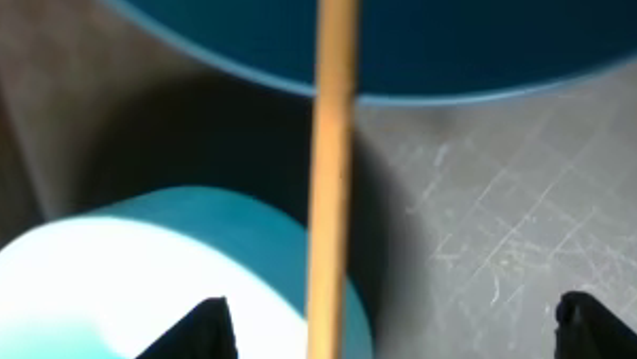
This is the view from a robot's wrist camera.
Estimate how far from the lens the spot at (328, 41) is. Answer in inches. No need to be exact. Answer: about 5in
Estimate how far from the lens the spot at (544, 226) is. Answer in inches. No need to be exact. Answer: about 7in
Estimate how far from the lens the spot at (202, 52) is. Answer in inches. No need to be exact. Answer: about 6in
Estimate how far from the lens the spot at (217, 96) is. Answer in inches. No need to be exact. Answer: about 8in
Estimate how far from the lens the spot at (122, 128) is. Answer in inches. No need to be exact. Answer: about 9in
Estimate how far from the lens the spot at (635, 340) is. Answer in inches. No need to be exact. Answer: about 3in
